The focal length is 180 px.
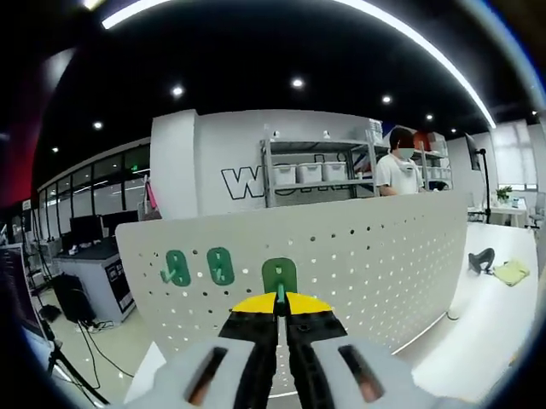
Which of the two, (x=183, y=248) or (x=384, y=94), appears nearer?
(x=183, y=248)

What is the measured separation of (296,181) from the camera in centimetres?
222.5

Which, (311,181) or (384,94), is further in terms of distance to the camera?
(384,94)

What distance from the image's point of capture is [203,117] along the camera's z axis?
7.928ft

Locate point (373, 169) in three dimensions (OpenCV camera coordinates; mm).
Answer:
(1342, -545, 2240)

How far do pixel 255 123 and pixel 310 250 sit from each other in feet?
9.082

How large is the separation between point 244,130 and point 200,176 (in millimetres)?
962

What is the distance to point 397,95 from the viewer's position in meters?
2.256

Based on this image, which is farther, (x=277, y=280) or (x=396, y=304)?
(x=396, y=304)

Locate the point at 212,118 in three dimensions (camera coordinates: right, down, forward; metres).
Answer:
(-1.015, -1.409, 2.446)

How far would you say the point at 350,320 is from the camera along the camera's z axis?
213 mm

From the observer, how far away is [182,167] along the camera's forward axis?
214.5 centimetres

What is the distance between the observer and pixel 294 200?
2679 mm

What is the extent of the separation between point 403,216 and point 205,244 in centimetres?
26.4

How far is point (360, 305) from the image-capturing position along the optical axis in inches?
8.43

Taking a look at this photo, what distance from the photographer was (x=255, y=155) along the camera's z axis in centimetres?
257.7

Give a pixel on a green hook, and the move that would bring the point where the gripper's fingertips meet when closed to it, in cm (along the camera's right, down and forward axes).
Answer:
(279,277), offset (0.4, -0.2, -0.3)

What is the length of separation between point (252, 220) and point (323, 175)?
216.7 centimetres
